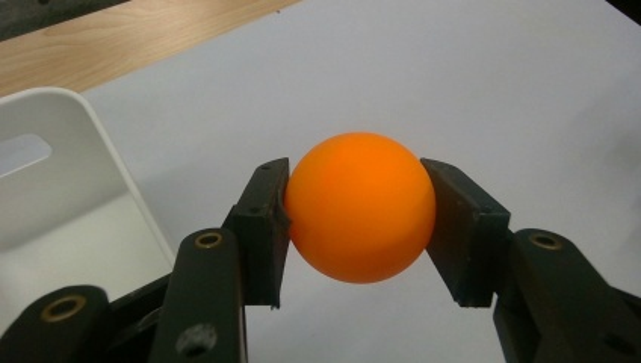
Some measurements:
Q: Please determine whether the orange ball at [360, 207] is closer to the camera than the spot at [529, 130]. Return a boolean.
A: True
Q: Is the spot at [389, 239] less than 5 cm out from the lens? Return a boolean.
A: False
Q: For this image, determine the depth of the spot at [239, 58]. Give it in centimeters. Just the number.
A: 29.8
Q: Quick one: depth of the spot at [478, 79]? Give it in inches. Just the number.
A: 13.2
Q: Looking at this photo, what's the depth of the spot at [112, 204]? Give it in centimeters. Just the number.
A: 22.4
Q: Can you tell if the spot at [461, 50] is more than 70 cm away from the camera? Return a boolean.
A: False
